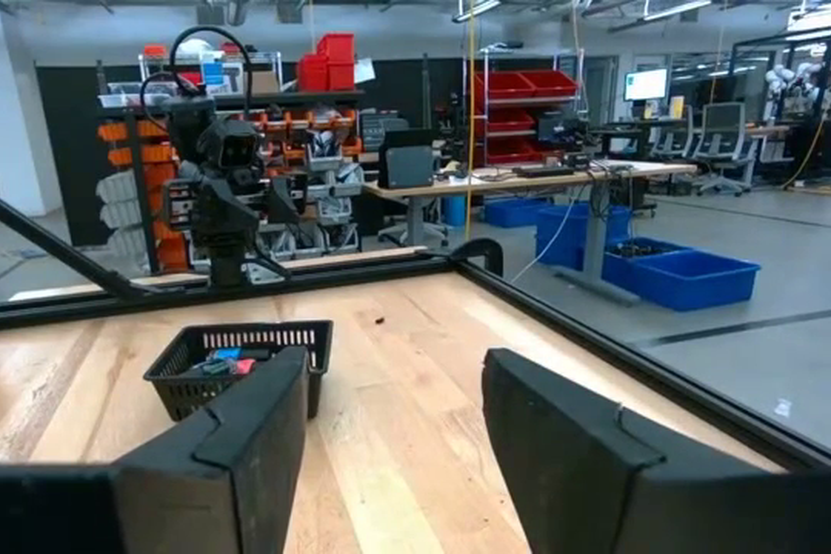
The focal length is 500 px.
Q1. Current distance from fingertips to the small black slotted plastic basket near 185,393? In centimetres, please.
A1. 35.8 centimeters

